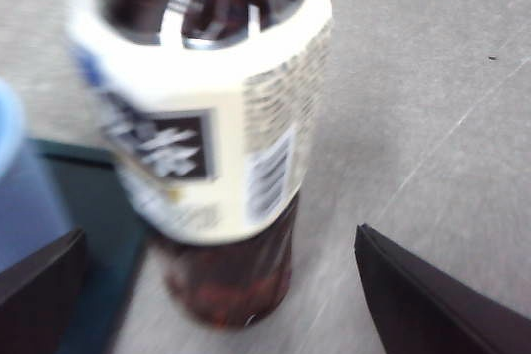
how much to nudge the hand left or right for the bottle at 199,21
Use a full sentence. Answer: Taken left-right from the claw, the bottle at 199,21 is located 0.2in left.
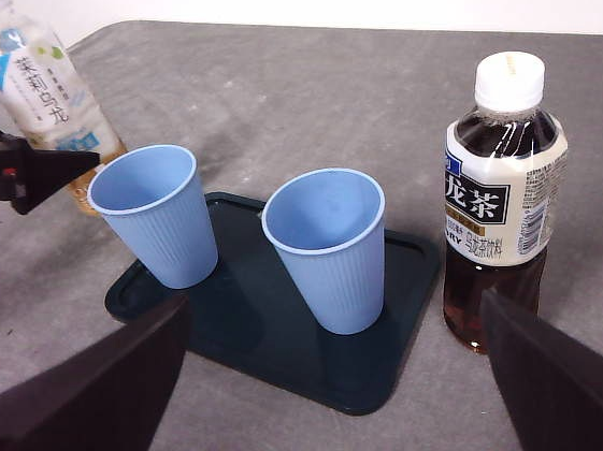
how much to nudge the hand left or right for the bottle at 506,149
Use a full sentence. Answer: Taken left-right from the claw, the bottle at 506,149 is located 3.2in right.
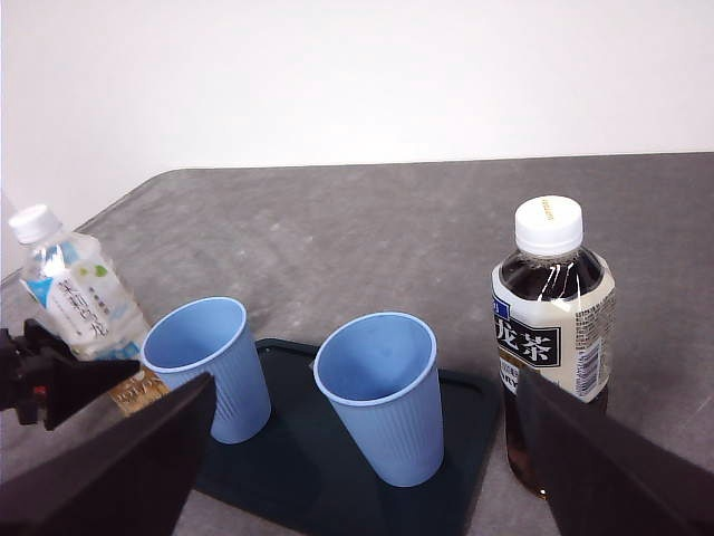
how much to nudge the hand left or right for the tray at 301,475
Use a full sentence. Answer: Taken left-right from the claw, the tray at 301,475 is located 2.0in left.
